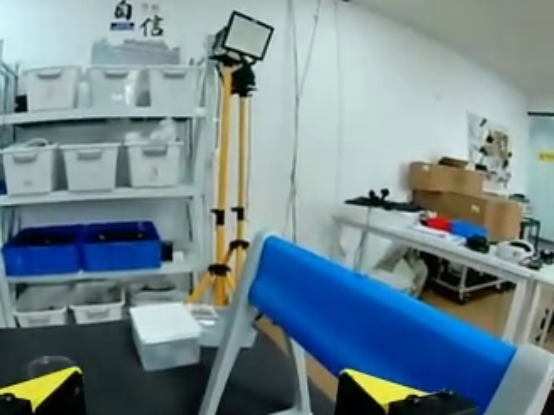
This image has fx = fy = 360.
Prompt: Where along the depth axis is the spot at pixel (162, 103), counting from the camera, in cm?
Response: around 173.5 cm

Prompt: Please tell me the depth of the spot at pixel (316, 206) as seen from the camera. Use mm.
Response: around 2880 mm

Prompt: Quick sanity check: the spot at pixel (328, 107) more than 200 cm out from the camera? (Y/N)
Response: Y

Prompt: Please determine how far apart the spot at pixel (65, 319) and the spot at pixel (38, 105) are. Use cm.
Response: around 115.2 cm

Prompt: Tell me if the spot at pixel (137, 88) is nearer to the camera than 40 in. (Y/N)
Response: N

